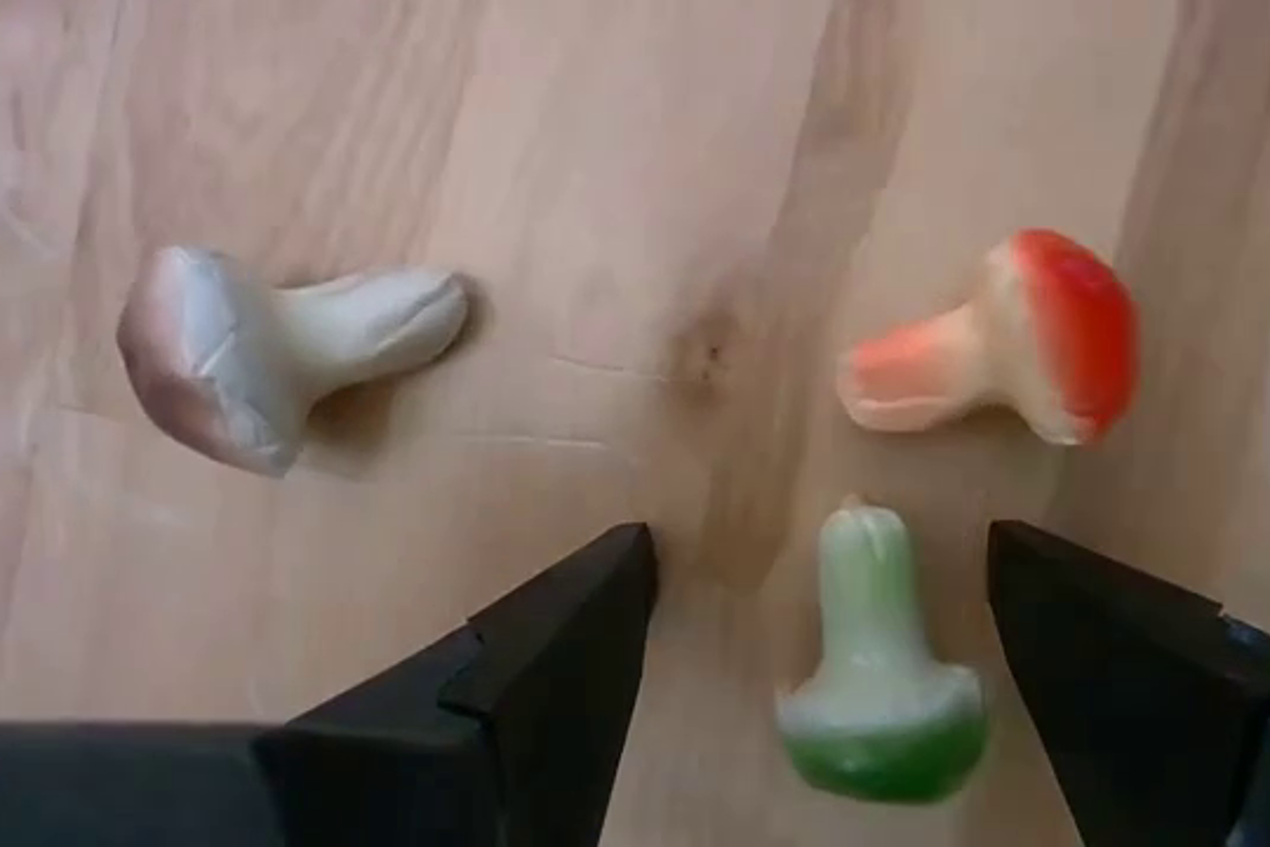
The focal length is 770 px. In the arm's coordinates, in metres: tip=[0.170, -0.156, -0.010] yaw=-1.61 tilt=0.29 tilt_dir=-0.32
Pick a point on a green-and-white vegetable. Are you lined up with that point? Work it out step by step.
Green-and-white vegetable: pixel (885, 716)
Spot straight below the gripper: (812, 563)
Error right in the picture ≈ 0.004 m
Error up in the picture ≈ -0.012 m
Picture right, in the arm's axes = (cos(yaw), sin(yaw)) = (cos(-1.61), sin(-1.61)) = (-0.039, -0.999)
Picture up, in the arm's axes = (-sin(yaw), cos(yaw)) = (0.999, -0.039)
Move = error right × picture right + error up × picture up = 0.004 × (-0.039, -0.999) + (-0.012) × (0.999, -0.039) = (-0.012, -0.004) m
Goal = tip + move = (0.170, -0.156) + (-0.012, -0.004) = (0.158, -0.160) m
Distance to move = √((-0.012)² + (-0.004)²) = 0.013 m
Lined up (within 0.02 m)? 0.013 < 0.02, so yes
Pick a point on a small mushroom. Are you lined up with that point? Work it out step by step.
Small mushroom: pixel (236, 344)
Spot straight below the gripper: (812, 563)
Error right in the picture ≈ -0.067 m
Error up in the picture ≈ 0.030 m
Picture right, in the arm's axes = (cos(yaw), sin(yaw)) = (cos(-1.61), sin(-1.61)) = (-0.039, -0.999)
Picture up, in the arm's axes = (-sin(yaw), cos(yaw)) = (0.999, -0.039)
Move = error right × picture right + error up × picture up = -0.067 × (-0.039, -0.999) + 0.030 × (0.999, -0.039) = (0.033, 0.066) m
Goal = tip + move = (0.170, -0.156) + (0.033, 0.066) = (0.203, -0.090) m
Distance to move = √(0.033² + 0.066²) = 0.074 m
Lined up (within 0.02 m)? 0.074 ≥ 0.02, so no
